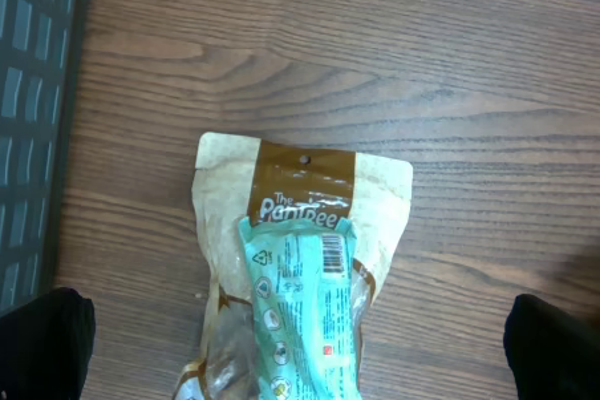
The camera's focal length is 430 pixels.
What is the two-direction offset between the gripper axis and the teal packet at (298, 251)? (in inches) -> right by 0.1 inches / down by 3.7 inches
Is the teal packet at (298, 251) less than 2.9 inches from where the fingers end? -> no
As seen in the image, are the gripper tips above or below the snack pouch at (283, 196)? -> below
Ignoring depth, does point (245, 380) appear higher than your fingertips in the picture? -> no
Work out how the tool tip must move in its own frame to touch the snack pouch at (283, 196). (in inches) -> left by 0.3 inches / down by 3.0 inches / forward by 7.1 inches
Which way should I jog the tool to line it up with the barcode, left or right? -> right
